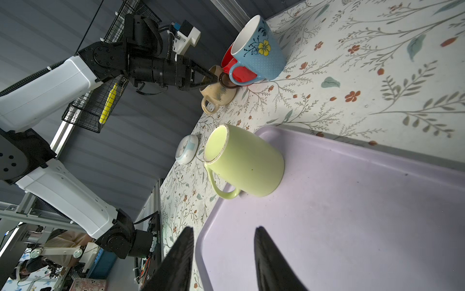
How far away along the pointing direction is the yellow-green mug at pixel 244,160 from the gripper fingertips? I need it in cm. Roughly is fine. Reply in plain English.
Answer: The along-axis distance from the fingertips to the yellow-green mug at pixel 244,160 works out to 12 centimeters.
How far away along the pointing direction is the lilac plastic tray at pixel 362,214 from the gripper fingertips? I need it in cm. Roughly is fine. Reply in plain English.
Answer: The along-axis distance from the fingertips to the lilac plastic tray works out to 5 centimeters.
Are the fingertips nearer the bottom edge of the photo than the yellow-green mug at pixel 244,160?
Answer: Yes.
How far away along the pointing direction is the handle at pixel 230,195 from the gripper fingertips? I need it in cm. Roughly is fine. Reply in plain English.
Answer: The along-axis distance from the fingertips to the handle at pixel 230,195 works out to 15 centimeters.
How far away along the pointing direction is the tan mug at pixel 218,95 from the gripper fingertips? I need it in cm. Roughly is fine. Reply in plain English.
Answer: The along-axis distance from the fingertips to the tan mug at pixel 218,95 works out to 40 centimeters.
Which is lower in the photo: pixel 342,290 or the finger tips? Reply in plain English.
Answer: In the photo, pixel 342,290 appears lower than the finger tips.
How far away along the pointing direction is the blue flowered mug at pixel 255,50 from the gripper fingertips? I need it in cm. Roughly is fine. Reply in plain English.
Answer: The along-axis distance from the fingertips to the blue flowered mug at pixel 255,50 works out to 29 centimeters.
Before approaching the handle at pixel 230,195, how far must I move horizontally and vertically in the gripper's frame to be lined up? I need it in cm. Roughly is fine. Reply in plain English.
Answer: In gripper coordinates, pointing the fingers straight at the handle at pixel 230,195 calls for a shift of 1 centimeter right and 12 centimeters down.
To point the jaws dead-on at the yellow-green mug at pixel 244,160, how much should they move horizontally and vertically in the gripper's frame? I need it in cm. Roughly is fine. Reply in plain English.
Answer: The sideways and vertical offset from the gripper's axis to the yellow-green mug at pixel 244,160 is 3 centimeters right and 3 centimeters down.
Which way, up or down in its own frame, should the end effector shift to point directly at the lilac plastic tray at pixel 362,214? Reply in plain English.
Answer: To aim directly at the lilac plastic tray at pixel 362,214, the end effector must shift, in its own frame, down.
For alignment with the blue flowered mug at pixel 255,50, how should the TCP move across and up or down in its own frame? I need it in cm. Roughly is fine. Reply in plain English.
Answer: To center the blue flowered mug at pixel 255,50 on the tool axis, the gripper moves 6 centimeters right and 9 centimeters up.
